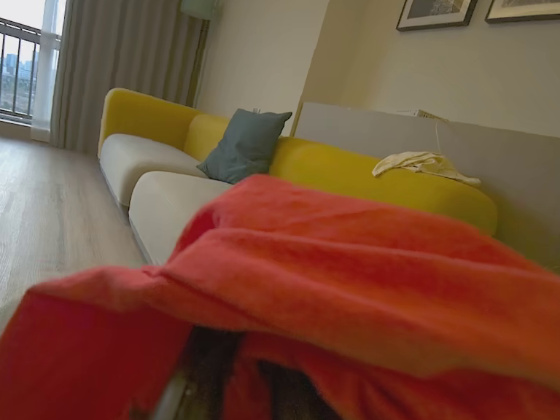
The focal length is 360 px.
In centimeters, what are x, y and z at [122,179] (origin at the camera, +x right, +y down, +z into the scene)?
(-80.9, -15.4, 179.4)

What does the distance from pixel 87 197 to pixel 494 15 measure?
7.132ft

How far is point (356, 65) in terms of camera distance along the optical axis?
2.275 meters

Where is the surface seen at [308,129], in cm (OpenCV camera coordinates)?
(15.6, -44.6, 205.3)

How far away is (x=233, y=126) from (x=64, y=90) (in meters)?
2.077

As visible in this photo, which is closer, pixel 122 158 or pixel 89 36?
pixel 122 158

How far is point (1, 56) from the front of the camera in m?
2.789

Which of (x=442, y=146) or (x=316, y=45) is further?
(x=316, y=45)

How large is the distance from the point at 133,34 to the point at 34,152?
1405mm

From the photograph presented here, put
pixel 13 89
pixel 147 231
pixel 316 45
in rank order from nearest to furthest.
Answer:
1. pixel 147 231
2. pixel 316 45
3. pixel 13 89

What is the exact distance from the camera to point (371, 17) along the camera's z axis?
221.9 centimetres

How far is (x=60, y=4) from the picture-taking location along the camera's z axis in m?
2.906

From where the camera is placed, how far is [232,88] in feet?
9.868

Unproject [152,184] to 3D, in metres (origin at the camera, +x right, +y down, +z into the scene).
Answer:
(-0.531, -0.103, 1.465)

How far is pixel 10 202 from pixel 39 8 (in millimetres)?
2186

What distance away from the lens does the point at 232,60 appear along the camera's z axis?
3070mm

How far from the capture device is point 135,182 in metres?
1.747

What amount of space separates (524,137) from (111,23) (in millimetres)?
3266

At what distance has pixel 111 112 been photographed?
8.503 ft

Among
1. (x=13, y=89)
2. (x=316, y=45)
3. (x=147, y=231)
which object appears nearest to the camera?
(x=147, y=231)

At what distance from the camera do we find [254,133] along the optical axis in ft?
5.860

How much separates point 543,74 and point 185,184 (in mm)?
1432

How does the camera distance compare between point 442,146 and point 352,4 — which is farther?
point 352,4
